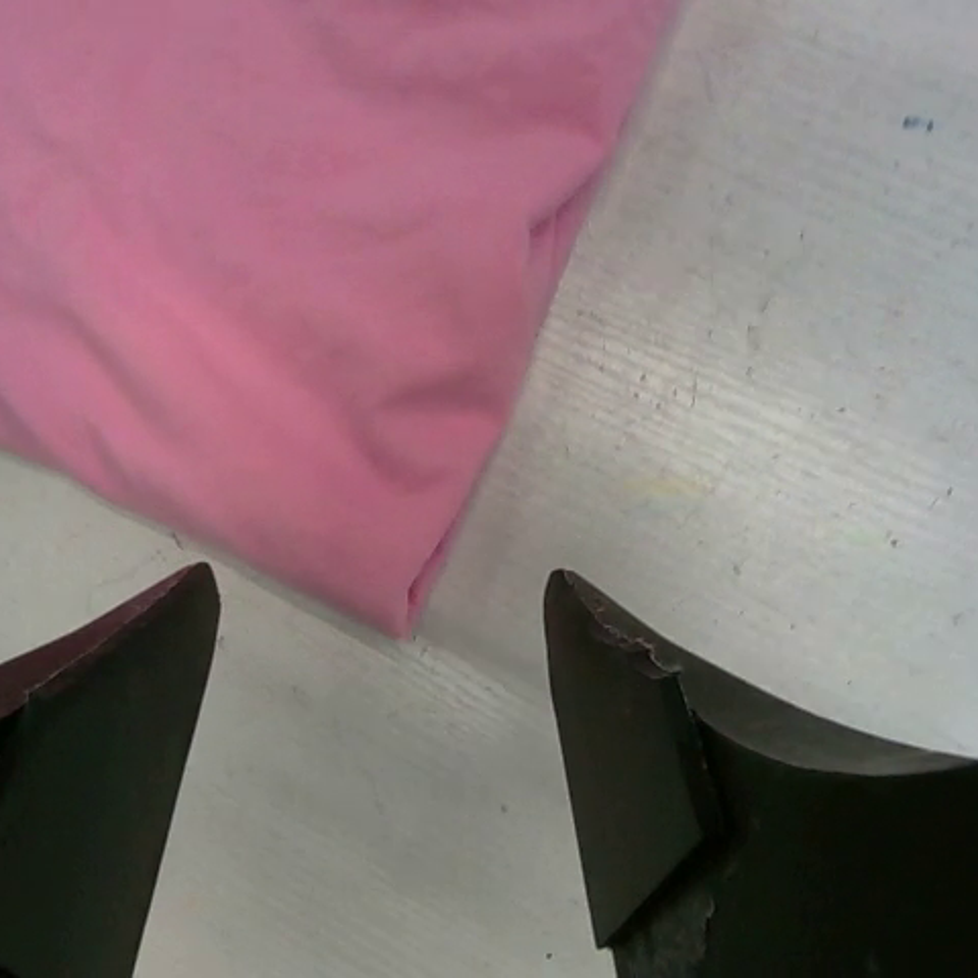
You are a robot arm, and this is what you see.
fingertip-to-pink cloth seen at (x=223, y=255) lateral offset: Left by 0.050 m
